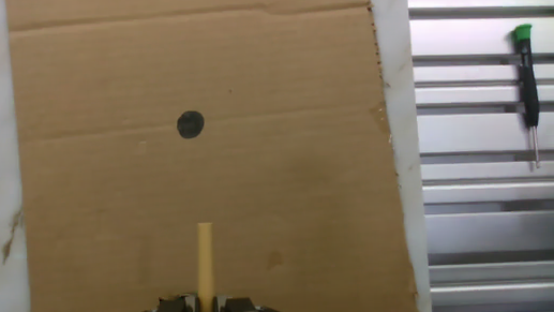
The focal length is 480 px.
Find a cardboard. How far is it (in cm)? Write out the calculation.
Position in the image: (252, 54)
Endpoints: (23, 176), (394, 176)
Apparent size = 394 - 23 = 371 px
Physical size: about 28.8 cm
Distance = focal length * physical size / apparent size = 480 * 28.8 / 371 = 37.3 cm
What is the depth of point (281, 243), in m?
0.370
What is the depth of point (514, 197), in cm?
39.1
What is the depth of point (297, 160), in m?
0.377
